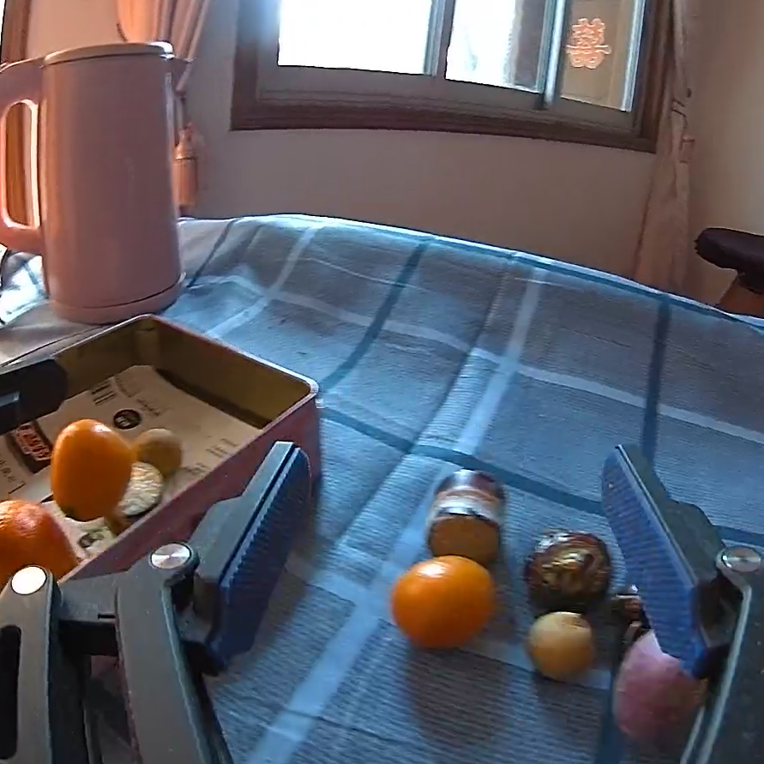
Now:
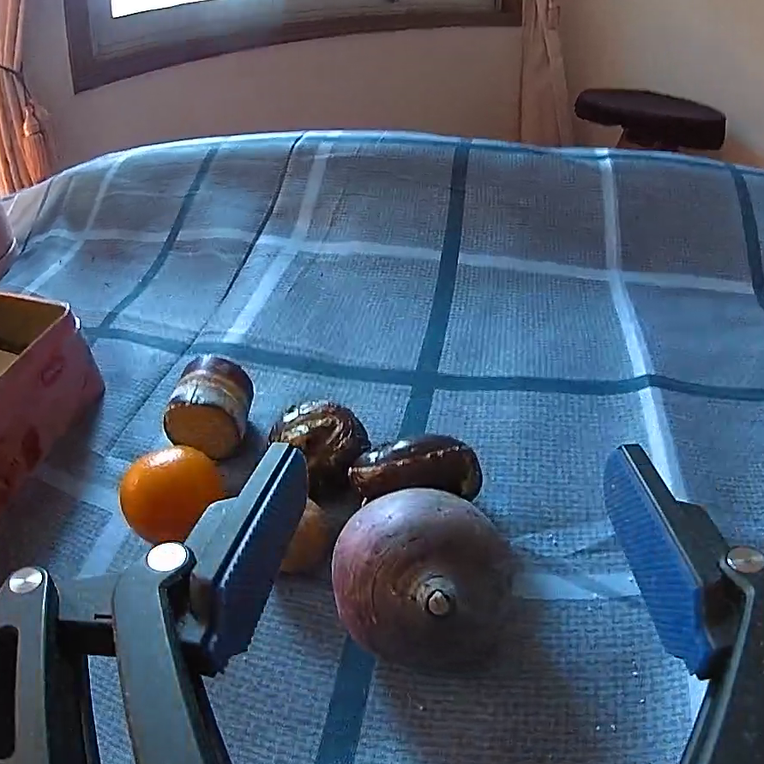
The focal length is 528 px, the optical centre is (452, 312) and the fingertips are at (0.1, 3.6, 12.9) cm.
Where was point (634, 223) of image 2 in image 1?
out of view
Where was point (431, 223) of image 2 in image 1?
[635, 370]
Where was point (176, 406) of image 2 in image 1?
[449, 517]
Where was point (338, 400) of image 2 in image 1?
[581, 529]
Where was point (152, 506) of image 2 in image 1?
[432, 615]
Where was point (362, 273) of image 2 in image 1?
[575, 407]
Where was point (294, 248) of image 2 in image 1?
[509, 368]
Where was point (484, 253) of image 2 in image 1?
[679, 406]
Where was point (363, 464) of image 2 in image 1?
[625, 593]
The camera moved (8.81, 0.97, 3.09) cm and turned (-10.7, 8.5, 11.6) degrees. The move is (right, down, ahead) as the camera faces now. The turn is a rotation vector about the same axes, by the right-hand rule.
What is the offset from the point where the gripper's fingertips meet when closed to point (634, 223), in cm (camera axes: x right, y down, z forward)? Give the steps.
In image 1: out of view, so can't triangulate
Depth ≈ 33.2 cm
Right of the camera ≈ 12.1 cm
Down from the camera ≈ -5.9 cm
Offset = (right, down, depth) - fingertips = (12.1, -5.9, 33.2) - (0.1, 3.6, 12.9) = (12.0, -9.5, 20.3) cm
Between the fingers? no
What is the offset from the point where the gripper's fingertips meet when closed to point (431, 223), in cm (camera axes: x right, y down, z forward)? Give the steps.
In image 1: (635, 370)
Lens distortion: too large to triangulate
Depth ≈ 34.0 cm
Right of the camera = (x - centre x) × depth / focal length = (431 - 452) × 34.0 / 528 = -1.4 cm
Down from the camera = (y - centre y) × depth / focal length = (223 - 312) × 34.0 / 528 = -5.7 cm
Offset = (right, down, depth) - fingertips = (-1.4, -5.7, 34.0) - (0.1, 3.6, 12.9) = (-1.5, -9.3, 21.1) cm
Between the fingers? no
